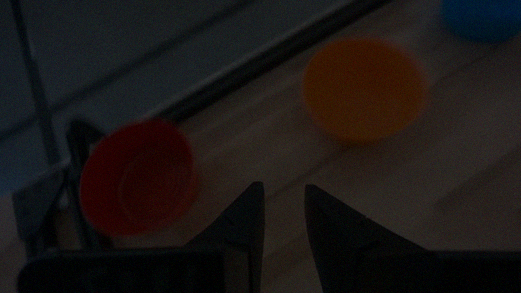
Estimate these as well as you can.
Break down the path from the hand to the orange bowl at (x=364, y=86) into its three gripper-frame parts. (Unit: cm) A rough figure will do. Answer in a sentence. Your fingertips get to the orange bowl at (x=364, y=86) if you move the hand 11 cm to the right, 2 cm up and 22 cm forward.
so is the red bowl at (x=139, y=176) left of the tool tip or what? Yes.
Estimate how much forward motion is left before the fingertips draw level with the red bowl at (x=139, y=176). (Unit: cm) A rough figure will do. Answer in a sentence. Ignoring sideways offset, the red bowl at (x=139, y=176) is ahead of the fingertips along the gripper's axis by 18 cm.
